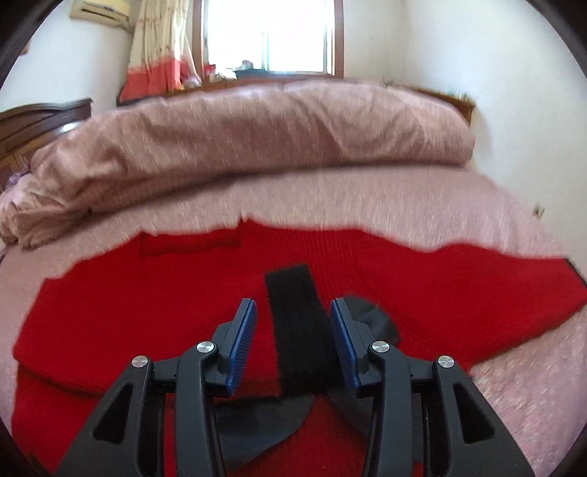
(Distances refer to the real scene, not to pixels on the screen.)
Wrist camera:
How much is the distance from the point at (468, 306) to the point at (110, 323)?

0.328 m

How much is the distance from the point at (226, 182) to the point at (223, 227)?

0.146 m

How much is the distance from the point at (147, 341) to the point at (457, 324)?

0.251 m

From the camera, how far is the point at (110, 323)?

0.151 m

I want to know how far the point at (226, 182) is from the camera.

0.378 m

